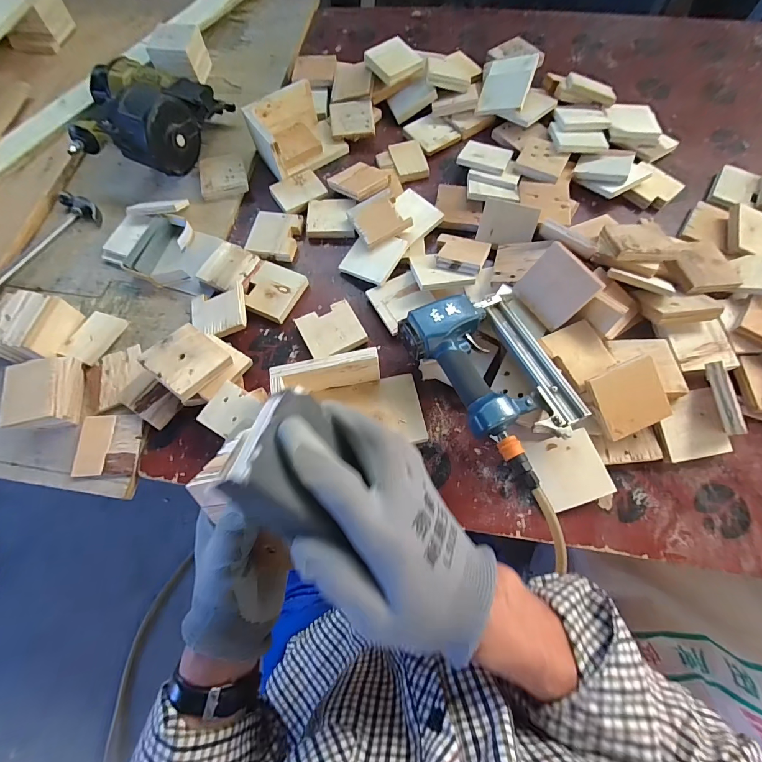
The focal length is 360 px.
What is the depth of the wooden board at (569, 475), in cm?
48.7
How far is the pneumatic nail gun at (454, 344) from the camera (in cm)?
48.8
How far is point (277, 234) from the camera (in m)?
0.647
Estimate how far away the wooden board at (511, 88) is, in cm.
73.3
